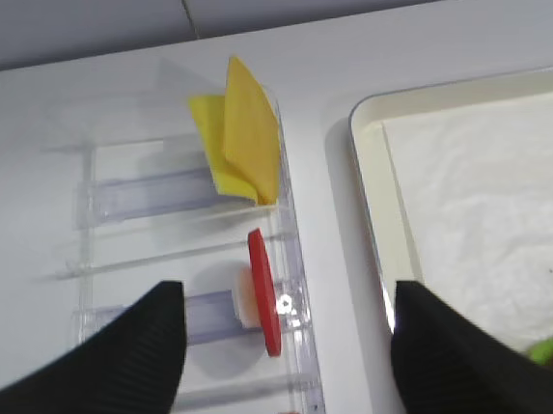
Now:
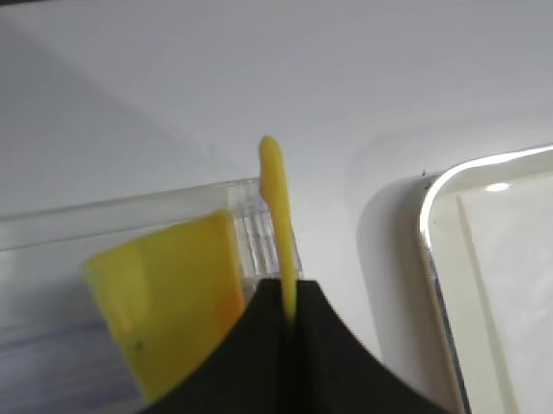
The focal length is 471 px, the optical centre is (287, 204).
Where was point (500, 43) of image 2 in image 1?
[416, 50]
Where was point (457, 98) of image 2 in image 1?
[388, 77]
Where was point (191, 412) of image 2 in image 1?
on the gripper
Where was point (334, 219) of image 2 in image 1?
[314, 133]
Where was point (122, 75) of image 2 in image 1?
[217, 70]
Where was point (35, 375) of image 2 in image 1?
[163, 193]
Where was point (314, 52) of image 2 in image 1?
[310, 58]
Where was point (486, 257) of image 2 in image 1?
[399, 153]
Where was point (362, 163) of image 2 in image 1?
[331, 107]
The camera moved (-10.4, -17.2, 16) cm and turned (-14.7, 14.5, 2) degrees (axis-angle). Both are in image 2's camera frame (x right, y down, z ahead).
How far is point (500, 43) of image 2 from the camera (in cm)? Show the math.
In image 1: (416, 50)
Lens distortion: small
Corrected for the turn = (416, 50) rotated by (14.7, -14.5, -2) degrees = (293, -94)
Disparity in x = 293 - 500 = -207 px
Pixels from centre = 293 - 287 = 6 px
Depth = (focal length × move right - pixels from centre × move ahead) / disparity = (471 × (-10.4) - 6 × 16) / (-207) = (-4898.4 - 96) / (-207) = -4994.4 / (-207) = 24.1 cm
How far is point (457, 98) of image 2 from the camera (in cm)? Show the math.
In image 1: (388, 77)
Lens distortion: small
Corrected for the turn = (388, 77) rotated by (14.7, -14.5, -2) degrees = (264, -63)
Disparity in x = 264 - 457 = -193 px
Pixels from centre = 264 - 287 = -23 px
Depth = (focal length × move right - pixels from centre × move ahead) / disparity = (471 × (-10.4) - (-23) × 16) / (-193) = (-4898.4 - (-368)) / (-193) = -4530.4 / (-193) = 23.5 cm
